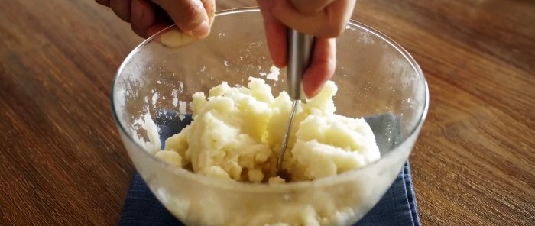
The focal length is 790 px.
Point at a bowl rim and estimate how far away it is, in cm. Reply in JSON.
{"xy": [266, 185], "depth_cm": 57.6}
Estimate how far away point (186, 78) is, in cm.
81.8
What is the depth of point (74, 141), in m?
0.824
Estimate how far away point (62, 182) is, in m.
0.774
